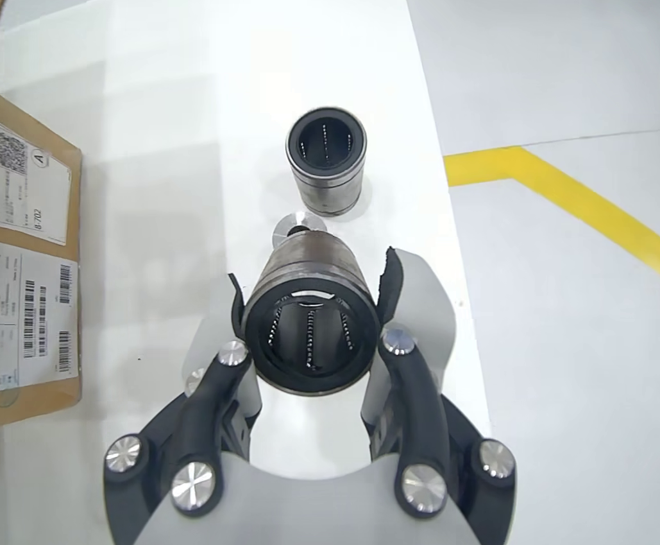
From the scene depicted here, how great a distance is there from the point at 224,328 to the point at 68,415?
0.26 meters

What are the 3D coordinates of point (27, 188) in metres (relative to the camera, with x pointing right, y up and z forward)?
(-0.231, 0.064, 0.215)

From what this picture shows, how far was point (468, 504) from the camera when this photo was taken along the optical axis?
63 mm

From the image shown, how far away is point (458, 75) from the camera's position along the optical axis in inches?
37.02

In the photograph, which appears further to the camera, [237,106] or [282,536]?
[237,106]

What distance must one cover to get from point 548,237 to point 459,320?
788mm

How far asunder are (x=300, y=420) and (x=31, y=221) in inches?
10.08

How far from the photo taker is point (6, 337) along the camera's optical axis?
7.40 inches

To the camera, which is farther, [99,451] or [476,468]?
[99,451]

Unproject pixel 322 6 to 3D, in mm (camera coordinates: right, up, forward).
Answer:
(-8, 255, 284)

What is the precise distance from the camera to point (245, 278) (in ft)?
0.83

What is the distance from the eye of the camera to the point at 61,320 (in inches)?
9.22

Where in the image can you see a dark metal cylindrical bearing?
(310, 316)

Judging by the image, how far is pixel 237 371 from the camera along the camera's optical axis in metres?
0.09

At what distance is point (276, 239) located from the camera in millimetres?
203

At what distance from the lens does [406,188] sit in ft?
0.83

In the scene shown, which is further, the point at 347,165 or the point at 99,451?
the point at 99,451

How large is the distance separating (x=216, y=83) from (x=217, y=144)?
2.49 inches
